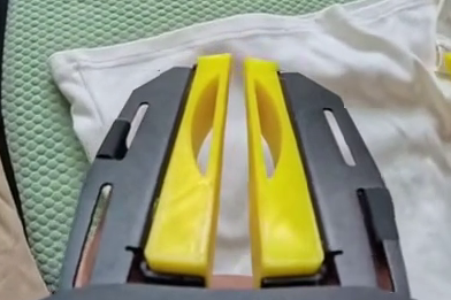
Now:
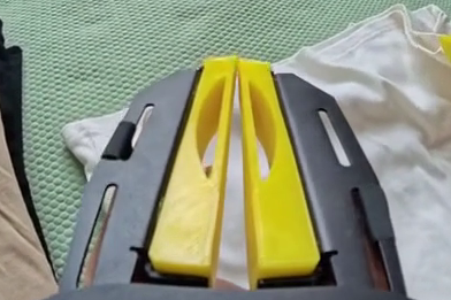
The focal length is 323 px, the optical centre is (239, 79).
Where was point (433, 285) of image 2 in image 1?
[424, 284]
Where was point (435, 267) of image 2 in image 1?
[428, 266]
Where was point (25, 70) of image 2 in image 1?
out of view
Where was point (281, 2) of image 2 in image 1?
out of view
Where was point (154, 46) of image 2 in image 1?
out of view
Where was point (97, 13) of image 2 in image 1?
out of view
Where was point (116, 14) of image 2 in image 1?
out of view
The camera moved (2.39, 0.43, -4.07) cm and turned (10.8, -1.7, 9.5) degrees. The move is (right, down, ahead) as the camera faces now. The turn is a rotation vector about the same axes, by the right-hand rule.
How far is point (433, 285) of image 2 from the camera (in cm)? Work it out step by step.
Same point in image 1: (424, 284)
Lens distortion: too large to triangulate
Estimated depth: about 21.8 cm
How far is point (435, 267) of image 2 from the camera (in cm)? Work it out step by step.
Same point in image 1: (428, 266)
Lens distortion: too large to triangulate
Estimated depth: about 22.9 cm
